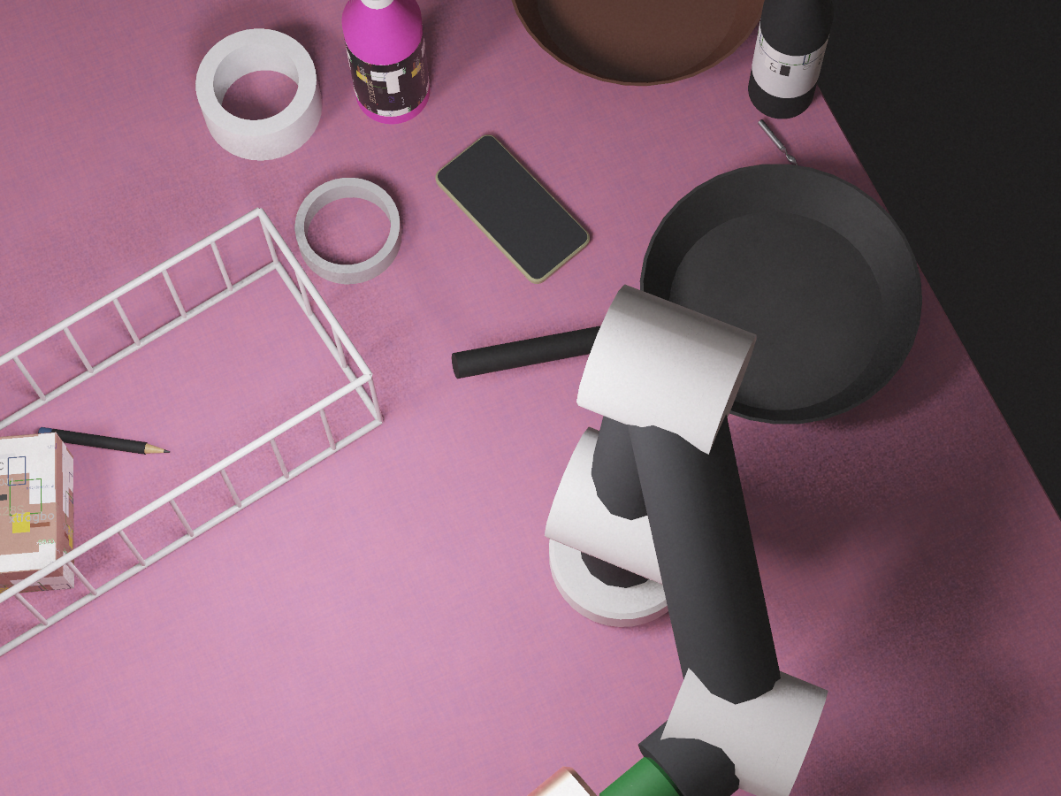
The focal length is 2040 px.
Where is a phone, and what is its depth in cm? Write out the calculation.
Position in the image: (512, 209)
Edges: (460, 153), (565, 263)
Size in pixels = √((565 - 460)² + (263 - 153)²) = 152 px
Physical size ≈ 14.1 cm
Depth = focal length × physical size / size in pixels = 2040 × 14.1 / 152 = 189.2 cm
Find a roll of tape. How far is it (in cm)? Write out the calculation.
Position in the image: (337, 193)
Edges: (295, 230), (400, 230)
Size in pixels = 400 - 295 = 105 px
Physical size ≈ 9.2 cm
Depth = focal length × physical size / size in pixels = 2040 × 9.2 / 105 = 178.7 cm
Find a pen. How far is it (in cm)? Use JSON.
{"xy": [104, 441], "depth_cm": 172.9}
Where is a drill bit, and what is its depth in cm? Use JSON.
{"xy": [776, 141], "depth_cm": 182.3}
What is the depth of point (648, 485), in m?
1.439
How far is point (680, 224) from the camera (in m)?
1.770
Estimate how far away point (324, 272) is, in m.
1.774
